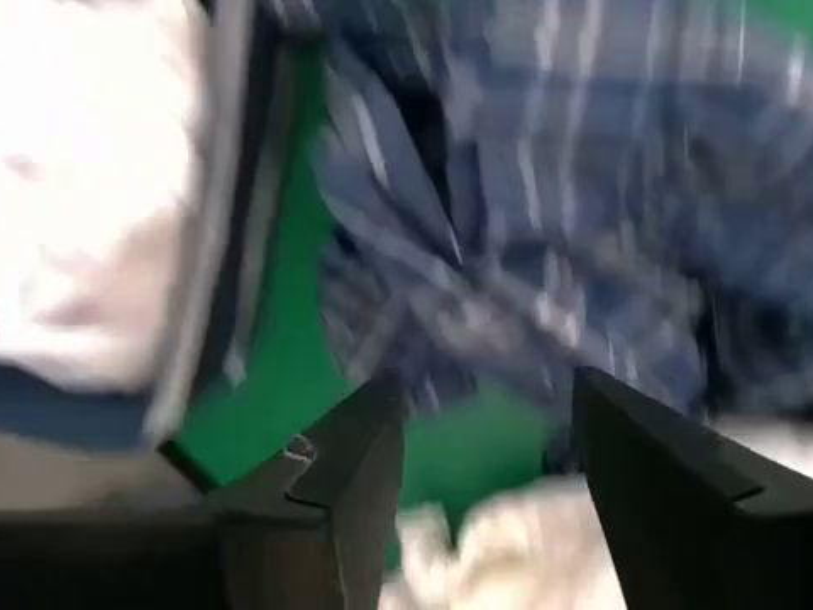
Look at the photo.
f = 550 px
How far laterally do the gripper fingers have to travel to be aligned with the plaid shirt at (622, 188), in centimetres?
7.2 centimetres right
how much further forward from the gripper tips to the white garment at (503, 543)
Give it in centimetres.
16.5 centimetres
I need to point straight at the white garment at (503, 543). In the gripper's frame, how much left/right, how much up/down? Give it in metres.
0.022 metres right, 0.198 metres down
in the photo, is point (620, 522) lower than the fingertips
yes
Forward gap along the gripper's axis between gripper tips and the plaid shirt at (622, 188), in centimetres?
17.0 centimetres
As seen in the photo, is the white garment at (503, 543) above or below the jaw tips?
below
